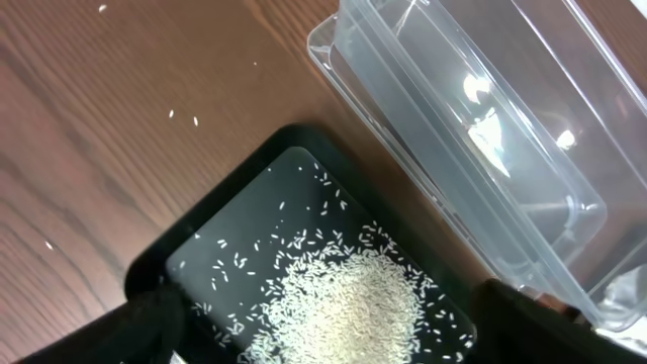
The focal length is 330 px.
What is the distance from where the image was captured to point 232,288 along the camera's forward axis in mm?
274

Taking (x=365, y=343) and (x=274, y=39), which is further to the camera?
(x=274, y=39)

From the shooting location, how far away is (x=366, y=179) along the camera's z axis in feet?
0.979

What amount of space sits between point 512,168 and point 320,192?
195 mm

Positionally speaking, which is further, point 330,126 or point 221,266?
point 330,126

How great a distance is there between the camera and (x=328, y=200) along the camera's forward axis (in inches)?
11.53

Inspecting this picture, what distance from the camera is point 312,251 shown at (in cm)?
28.6

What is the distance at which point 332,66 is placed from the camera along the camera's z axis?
30.9cm

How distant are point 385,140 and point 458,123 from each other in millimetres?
103

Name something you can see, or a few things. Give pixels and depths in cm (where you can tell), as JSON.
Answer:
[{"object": "wooden table", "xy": [120, 111], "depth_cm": 28.1}, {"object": "black tray", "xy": [202, 238], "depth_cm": 27.5}, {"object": "clear plastic tub", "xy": [475, 131]}]

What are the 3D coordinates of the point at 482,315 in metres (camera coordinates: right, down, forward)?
(0.040, 0.034, 0.083)

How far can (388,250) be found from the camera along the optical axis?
0.296m

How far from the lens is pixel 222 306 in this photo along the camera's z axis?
0.892ft

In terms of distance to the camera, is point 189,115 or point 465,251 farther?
point 465,251

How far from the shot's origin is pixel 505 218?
0.230 m

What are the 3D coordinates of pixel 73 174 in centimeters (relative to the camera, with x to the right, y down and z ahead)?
(-21.0, -0.7, 27.0)

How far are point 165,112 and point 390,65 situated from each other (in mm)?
196
